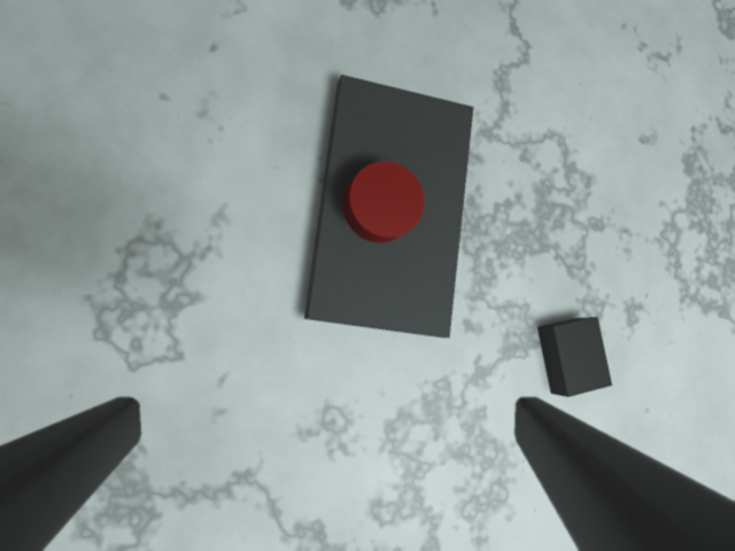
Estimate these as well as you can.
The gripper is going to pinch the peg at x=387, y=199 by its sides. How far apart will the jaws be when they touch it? Approximately 4.3 cm
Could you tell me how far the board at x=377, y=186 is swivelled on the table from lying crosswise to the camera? Approximately 83 degrees
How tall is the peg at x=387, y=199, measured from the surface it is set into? Approximately 2.0 cm
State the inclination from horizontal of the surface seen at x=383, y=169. Approximately 0 degrees
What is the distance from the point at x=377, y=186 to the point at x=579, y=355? Approximately 16.4 cm
